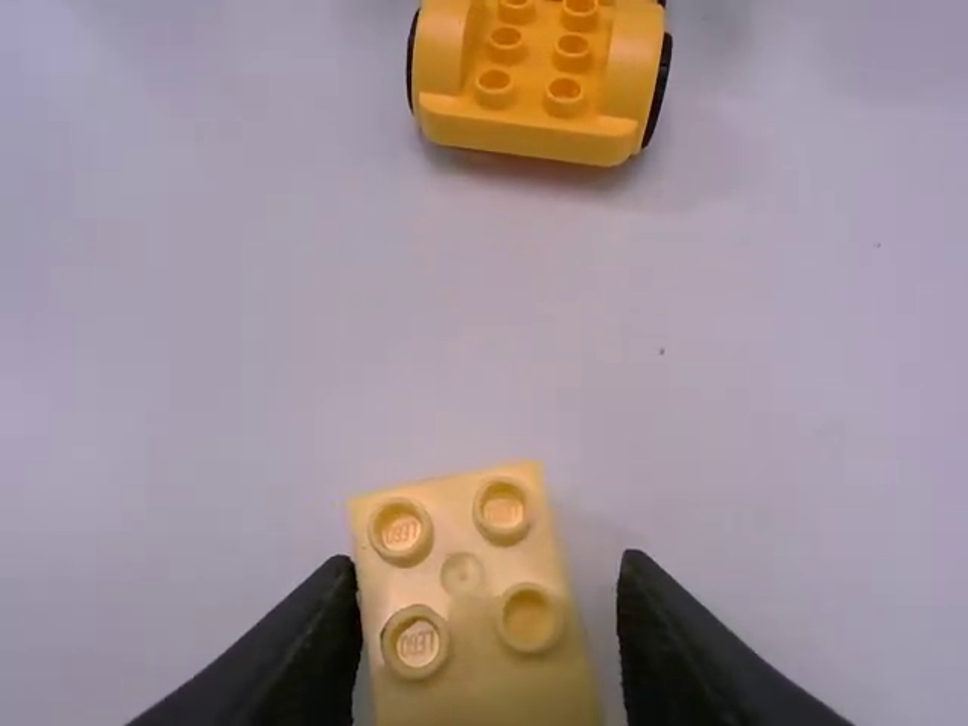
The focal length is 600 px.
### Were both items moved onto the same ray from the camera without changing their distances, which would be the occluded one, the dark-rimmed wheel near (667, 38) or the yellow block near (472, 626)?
The dark-rimmed wheel

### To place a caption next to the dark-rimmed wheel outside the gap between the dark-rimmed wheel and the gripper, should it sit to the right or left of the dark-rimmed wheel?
Right

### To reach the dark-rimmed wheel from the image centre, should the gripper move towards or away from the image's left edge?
Away from

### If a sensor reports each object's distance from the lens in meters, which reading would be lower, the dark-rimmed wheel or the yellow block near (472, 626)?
The yellow block

